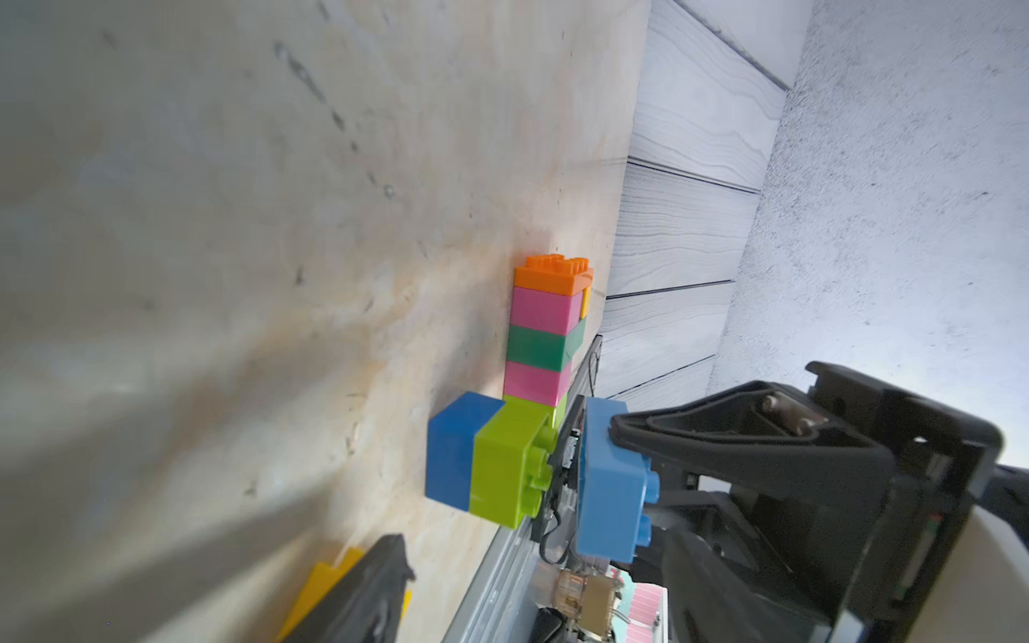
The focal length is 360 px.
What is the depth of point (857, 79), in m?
0.528
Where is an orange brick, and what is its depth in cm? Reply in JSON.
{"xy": [559, 275], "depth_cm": 17.6}
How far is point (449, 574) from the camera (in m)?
0.181
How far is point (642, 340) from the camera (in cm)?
67.3
